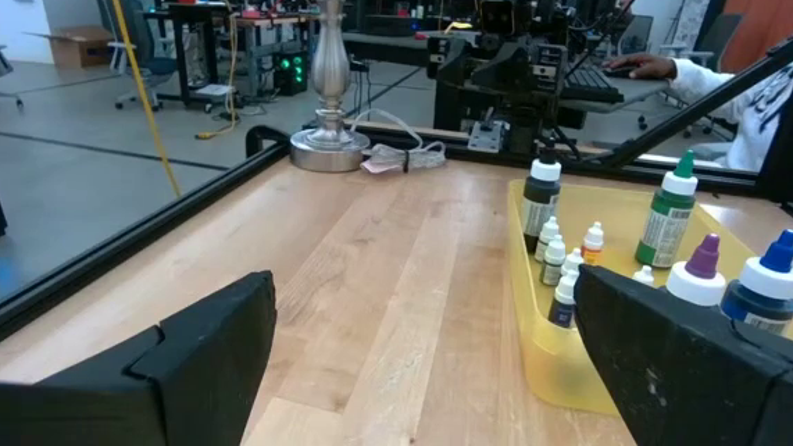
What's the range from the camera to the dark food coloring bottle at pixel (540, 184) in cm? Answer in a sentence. Along the camera's viewing axis, the dark food coloring bottle at pixel (540, 184) is 44.2 centimeters out.
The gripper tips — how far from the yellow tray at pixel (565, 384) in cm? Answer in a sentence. From the end effector fingertips to the yellow tray at pixel (565, 384) it is 22.3 centimeters.
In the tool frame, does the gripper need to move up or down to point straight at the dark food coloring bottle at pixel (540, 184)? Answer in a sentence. For pointing at the dark food coloring bottle at pixel (540, 184), the required vertical shift in the gripper frame is down.
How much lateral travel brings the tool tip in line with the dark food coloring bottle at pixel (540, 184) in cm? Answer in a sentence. The side offset from the fingertips to the dark food coloring bottle at pixel (540, 184) works out to 14.7 centimeters to the right.
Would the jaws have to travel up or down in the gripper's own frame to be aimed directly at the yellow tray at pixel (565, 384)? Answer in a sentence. In gripper coordinates, the vertical direction toward the yellow tray at pixel (565, 384) is down.
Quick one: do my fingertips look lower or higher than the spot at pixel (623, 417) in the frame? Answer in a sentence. In the frame, the fingertips appear higher than the spot at pixel (623, 417).
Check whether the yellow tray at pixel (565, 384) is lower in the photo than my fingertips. Yes.
